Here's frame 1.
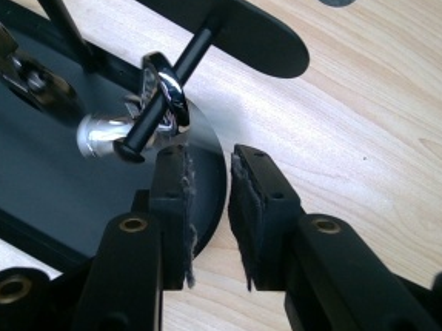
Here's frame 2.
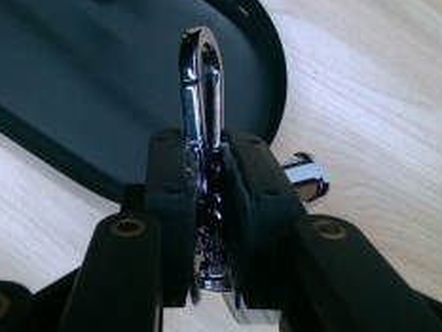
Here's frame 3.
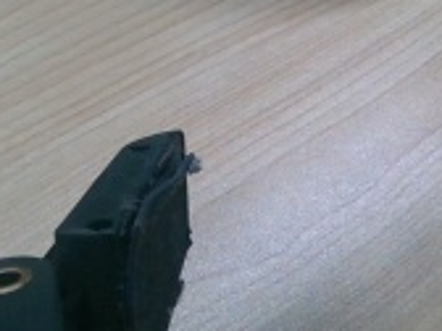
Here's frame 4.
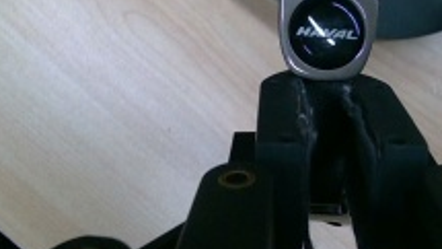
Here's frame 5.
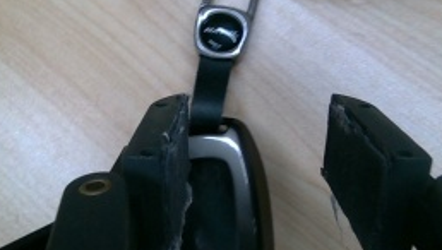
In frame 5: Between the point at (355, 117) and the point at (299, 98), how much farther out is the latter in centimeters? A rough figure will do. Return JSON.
{"result_cm": 5}
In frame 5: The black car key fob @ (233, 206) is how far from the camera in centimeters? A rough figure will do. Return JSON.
{"result_cm": 10}
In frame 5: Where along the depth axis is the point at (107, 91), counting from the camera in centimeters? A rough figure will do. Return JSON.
{"result_cm": 14}
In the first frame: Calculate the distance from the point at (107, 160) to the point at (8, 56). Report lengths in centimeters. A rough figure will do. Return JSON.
{"result_cm": 15}
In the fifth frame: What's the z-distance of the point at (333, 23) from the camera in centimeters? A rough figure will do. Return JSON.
{"result_cm": 14}
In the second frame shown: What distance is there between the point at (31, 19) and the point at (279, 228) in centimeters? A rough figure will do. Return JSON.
{"result_cm": 25}
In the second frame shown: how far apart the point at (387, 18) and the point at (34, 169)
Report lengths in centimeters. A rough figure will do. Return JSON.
{"result_cm": 26}
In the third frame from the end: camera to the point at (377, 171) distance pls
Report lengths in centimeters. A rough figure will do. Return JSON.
{"result_cm": 15}
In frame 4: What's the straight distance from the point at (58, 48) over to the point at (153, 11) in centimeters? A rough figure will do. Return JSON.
{"result_cm": 5}
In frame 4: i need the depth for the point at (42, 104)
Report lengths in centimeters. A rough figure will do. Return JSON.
{"result_cm": 25}
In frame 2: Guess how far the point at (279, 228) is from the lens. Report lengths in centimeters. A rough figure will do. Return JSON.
{"result_cm": 8}
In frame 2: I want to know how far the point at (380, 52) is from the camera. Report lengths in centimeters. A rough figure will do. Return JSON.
{"result_cm": 29}
